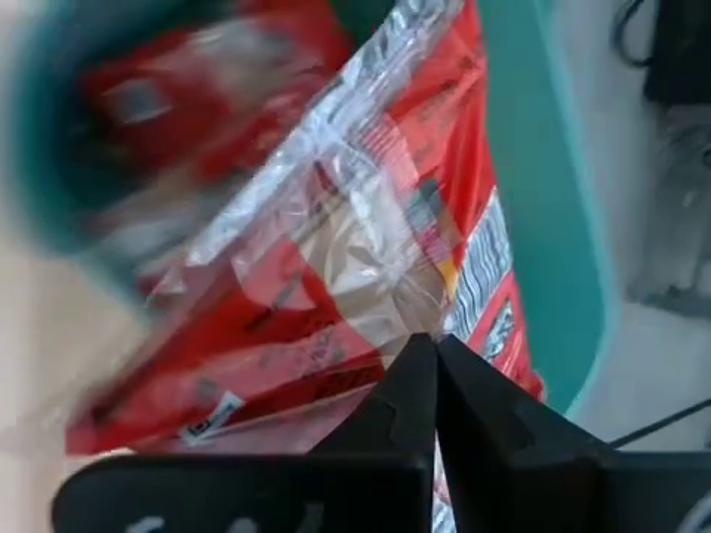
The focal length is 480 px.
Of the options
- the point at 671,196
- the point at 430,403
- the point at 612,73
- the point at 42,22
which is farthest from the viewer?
the point at 671,196

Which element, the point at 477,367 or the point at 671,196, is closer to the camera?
the point at 477,367

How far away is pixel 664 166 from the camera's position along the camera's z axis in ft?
7.014

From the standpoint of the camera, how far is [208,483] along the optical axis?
3.5 centimetres

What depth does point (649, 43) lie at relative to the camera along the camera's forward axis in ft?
5.994

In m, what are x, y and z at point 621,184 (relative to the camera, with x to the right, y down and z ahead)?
(1.133, -0.351, 1.952)

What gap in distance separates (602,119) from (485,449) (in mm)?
2016

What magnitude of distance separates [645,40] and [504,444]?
227.0 cm

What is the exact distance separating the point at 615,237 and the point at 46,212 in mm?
2235

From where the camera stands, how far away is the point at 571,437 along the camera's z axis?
2.34 inches

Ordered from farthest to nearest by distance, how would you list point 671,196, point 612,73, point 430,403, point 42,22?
1. point 671,196
2. point 612,73
3. point 42,22
4. point 430,403

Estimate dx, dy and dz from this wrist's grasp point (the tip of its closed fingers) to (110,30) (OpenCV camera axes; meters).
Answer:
(-0.120, -0.117, 0.097)

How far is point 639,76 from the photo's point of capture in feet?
6.008

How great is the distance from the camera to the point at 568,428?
0.062 m

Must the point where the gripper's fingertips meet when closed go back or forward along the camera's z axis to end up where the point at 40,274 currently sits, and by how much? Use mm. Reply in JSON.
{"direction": "forward", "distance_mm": 109}

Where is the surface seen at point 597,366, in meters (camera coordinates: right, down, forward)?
(0.144, 0.059, 0.272)

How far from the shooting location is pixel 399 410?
6.8cm

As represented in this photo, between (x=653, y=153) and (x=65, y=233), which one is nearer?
(x=65, y=233)

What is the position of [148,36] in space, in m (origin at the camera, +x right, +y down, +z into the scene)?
(-0.088, -0.099, 0.212)

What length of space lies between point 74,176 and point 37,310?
61mm

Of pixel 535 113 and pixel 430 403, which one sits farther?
pixel 535 113

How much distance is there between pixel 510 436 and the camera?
6.1 centimetres

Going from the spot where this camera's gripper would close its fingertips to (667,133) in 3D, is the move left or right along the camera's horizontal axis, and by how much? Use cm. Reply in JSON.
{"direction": "right", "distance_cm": 141.1}

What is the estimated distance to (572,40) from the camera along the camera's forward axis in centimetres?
155.5

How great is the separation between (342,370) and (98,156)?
0.153 meters

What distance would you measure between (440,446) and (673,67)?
7.413 ft

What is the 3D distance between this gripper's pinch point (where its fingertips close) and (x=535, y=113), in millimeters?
158
